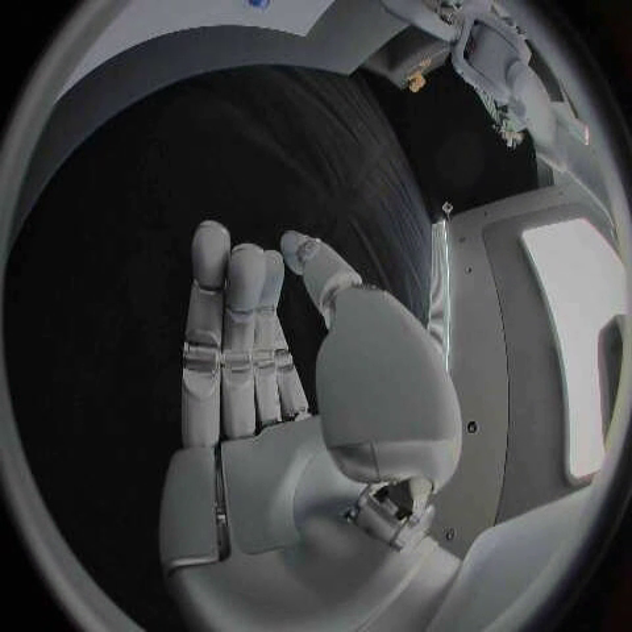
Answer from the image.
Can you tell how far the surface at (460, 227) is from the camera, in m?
It's about 2.002 m away.

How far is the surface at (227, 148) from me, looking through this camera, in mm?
About 541 mm from the camera.

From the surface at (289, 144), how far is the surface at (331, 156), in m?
~0.327 m

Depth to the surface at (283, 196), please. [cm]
It's roughly 73.3 cm from the lens.

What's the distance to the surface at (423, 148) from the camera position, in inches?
Around 70.0 in.

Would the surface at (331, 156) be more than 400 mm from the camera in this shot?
yes

